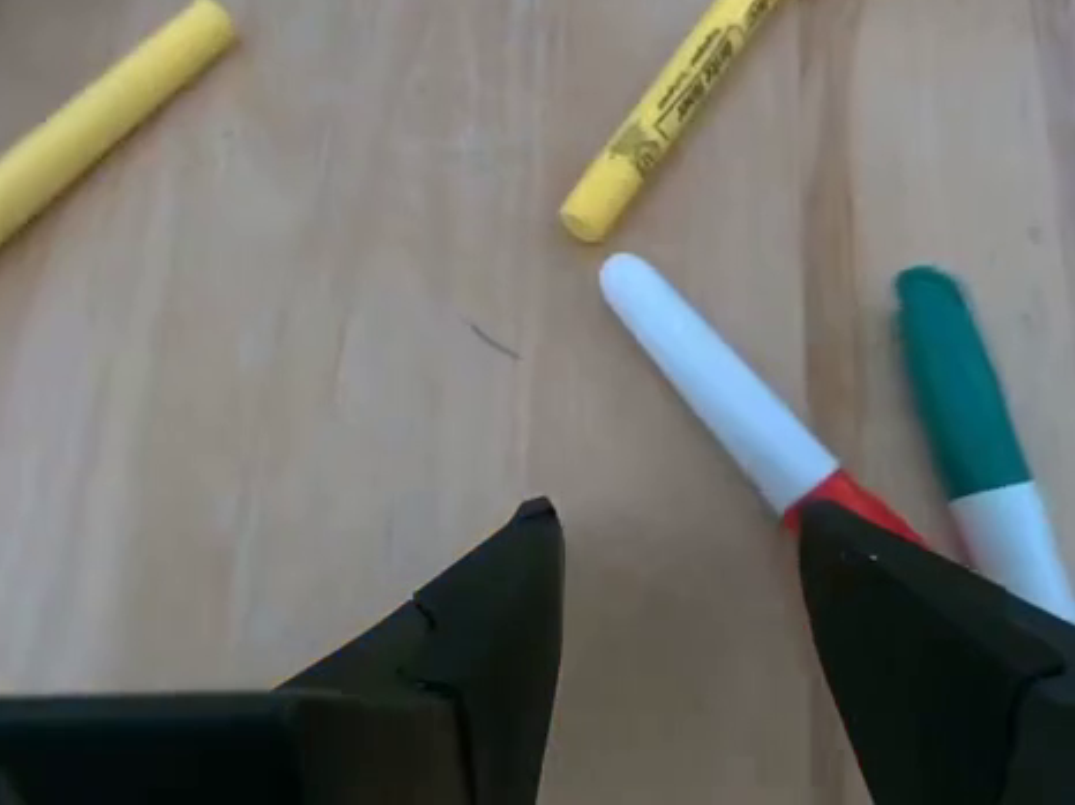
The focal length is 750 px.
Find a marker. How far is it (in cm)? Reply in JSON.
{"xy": [997, 506], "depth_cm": 11.4}
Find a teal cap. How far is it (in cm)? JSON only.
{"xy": [951, 370], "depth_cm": 12.0}
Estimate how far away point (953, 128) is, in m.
0.14
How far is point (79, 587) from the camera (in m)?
0.12
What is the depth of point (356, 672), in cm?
6.1
